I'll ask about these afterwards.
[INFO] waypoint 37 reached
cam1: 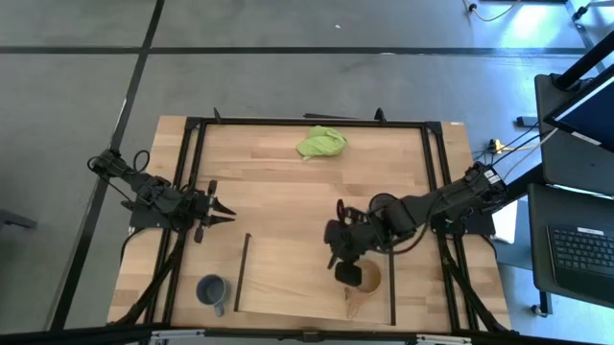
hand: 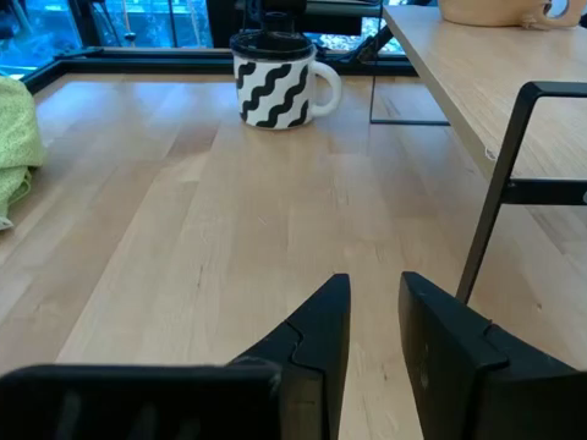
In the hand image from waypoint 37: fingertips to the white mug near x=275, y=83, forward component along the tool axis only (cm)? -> It's 41.5 centimetres.
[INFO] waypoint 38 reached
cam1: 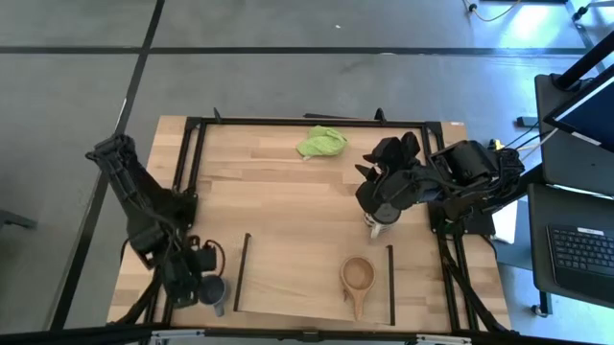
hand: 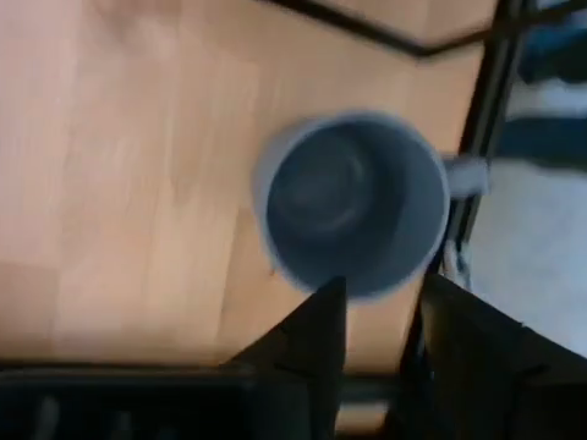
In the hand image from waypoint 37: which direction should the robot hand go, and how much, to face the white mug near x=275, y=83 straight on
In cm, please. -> Translate 9.0 centimetres to the left and 5.3 centimetres up.
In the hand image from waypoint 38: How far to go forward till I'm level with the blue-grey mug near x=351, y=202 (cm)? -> The blue-grey mug near x=351, y=202 is 16.0 centimetres ahead.
